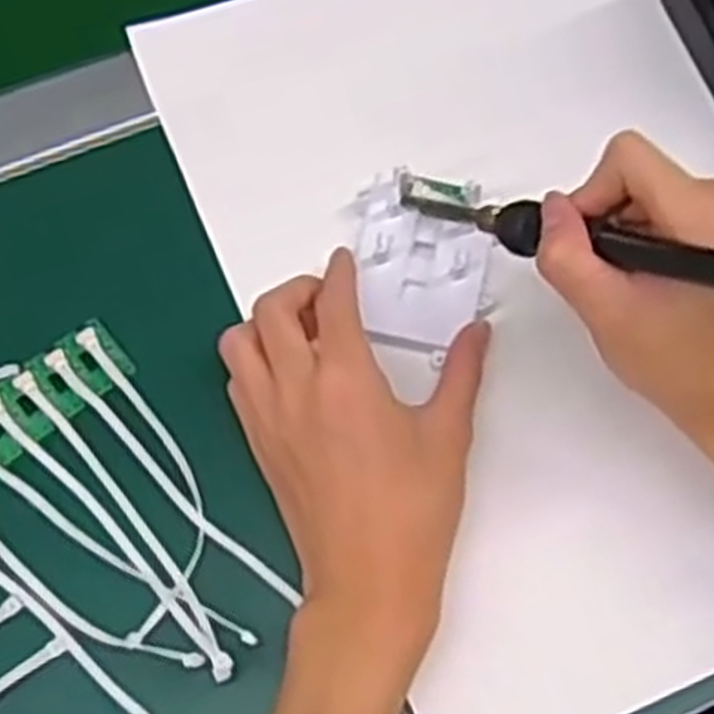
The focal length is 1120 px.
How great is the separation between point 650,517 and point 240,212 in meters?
0.23

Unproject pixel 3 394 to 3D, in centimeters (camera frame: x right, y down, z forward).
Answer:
(-15.1, 1.6, 49.1)

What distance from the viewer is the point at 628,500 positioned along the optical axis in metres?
0.47

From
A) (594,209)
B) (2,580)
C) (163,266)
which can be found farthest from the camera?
(163,266)

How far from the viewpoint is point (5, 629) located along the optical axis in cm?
45.6

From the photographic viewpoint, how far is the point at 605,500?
1.540ft

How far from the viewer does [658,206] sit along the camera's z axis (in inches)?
15.58

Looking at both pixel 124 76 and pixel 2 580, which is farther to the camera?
pixel 124 76

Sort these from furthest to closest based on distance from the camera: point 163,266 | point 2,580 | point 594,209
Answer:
point 163,266 → point 2,580 → point 594,209

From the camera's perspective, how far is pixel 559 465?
47.6 centimetres

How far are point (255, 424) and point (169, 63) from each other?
0.651 feet

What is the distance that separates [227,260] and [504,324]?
0.428 feet

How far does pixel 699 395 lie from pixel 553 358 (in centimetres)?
9.1

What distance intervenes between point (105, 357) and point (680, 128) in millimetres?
298

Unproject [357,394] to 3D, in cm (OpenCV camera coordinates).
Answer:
(0.0, 1.5, 43.8)

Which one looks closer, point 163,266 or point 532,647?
point 532,647

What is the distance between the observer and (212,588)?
461mm

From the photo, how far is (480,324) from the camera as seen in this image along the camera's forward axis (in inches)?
19.34

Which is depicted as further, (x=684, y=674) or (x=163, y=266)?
(x=163, y=266)

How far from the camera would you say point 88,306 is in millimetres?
510

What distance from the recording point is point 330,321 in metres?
0.46

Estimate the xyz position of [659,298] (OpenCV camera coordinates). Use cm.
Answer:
(11.1, -2.1, 40.4)

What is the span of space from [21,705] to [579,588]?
22.8 cm
